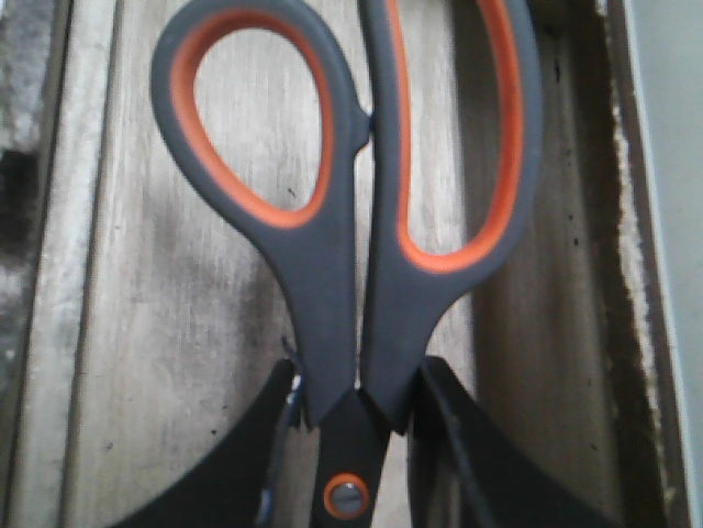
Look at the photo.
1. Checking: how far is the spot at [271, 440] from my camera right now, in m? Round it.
approximately 0.08 m
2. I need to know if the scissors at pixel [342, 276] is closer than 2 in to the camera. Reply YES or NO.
NO
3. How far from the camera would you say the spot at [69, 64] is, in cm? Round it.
approximately 17 cm
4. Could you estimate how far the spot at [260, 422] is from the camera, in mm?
approximately 88 mm
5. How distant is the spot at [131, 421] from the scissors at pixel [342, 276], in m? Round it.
approximately 0.09 m
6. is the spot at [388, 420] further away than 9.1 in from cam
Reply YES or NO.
NO
